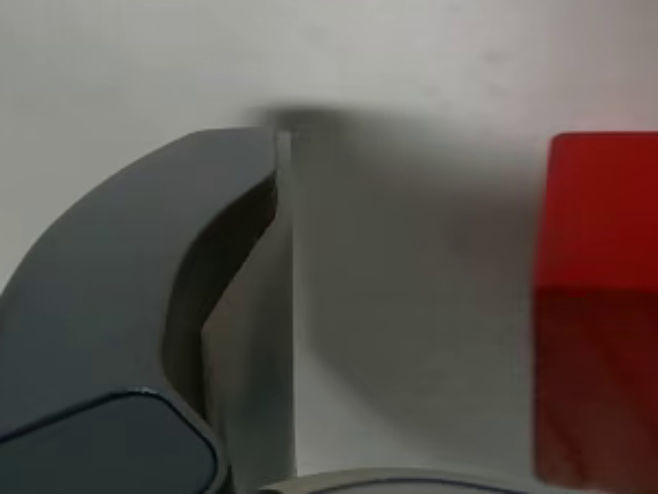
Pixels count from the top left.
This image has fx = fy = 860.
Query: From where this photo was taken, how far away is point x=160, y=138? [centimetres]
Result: about 15.6 cm
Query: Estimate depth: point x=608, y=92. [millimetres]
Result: about 129 mm
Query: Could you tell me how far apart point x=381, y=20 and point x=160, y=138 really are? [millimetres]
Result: about 48 mm
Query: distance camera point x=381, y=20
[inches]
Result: about 5.2 in
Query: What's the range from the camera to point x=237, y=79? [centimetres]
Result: about 14.4 cm
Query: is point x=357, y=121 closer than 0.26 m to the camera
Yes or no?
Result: yes
